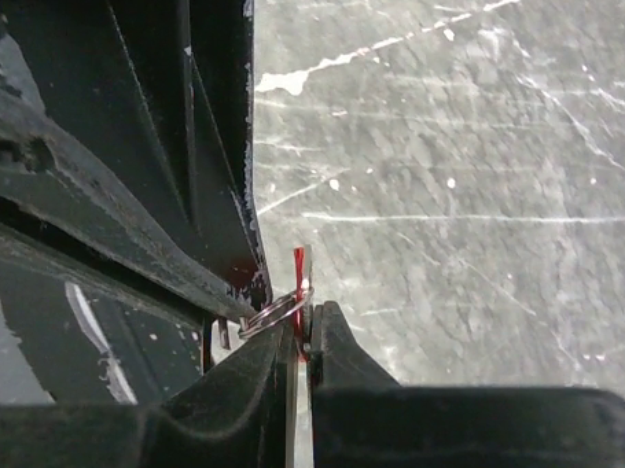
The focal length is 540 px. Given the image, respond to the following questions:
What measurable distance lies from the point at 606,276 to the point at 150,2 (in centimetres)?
48.4

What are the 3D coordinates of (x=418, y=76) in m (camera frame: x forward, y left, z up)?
(0.405, -0.080, 0.119)

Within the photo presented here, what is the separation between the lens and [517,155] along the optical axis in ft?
1.416

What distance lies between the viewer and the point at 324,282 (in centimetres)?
42.0

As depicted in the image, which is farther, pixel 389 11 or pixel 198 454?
pixel 389 11

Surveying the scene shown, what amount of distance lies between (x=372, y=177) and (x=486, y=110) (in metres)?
0.106

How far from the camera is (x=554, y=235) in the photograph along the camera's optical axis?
452mm

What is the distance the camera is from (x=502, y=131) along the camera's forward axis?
0.425 meters

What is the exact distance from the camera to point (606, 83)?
435mm

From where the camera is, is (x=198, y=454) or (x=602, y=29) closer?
(x=198, y=454)

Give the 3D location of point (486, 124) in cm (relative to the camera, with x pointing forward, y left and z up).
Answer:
(42.2, -13.8, 8.7)

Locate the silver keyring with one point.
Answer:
(274, 313)

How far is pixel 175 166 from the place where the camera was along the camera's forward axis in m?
0.100

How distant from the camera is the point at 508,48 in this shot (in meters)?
0.414

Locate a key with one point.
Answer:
(298, 269)

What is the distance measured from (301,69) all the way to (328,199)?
9.6 centimetres

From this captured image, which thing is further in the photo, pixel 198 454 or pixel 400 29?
pixel 400 29

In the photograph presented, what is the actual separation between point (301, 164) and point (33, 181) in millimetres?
337

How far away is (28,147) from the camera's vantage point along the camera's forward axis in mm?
62
